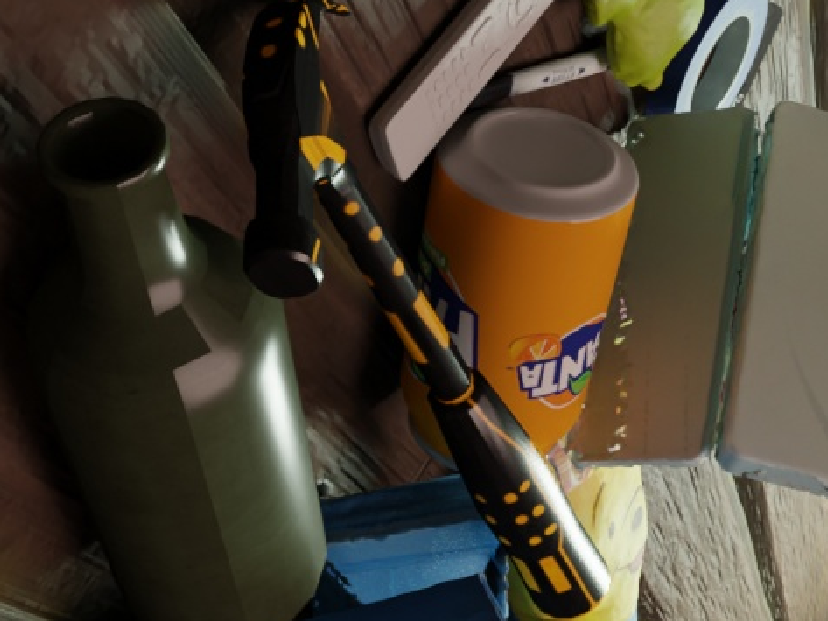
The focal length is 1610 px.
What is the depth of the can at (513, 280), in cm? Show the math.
Edges: (611, 136), (533, 443)
Physical size across the view ~ 12.8 cm
Size in the image = sqrt((611 - 533)**2 + (443 - 136)**2) = 317 px
Depth = focal length * physical size / size in the image = 1610 * 12.8 / 317 = 65.0 cm
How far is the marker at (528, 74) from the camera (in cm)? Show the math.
Edges: (468, 107), (607, 65)
Physical size across the view ~ 6.1 cm
Size in the image = sqrt((607 - 468)**2 + (107 - 65)**2) = 145 px
Depth = focal length * physical size / size in the image = 1610 * 6.1 / 145 = 67.7 cm
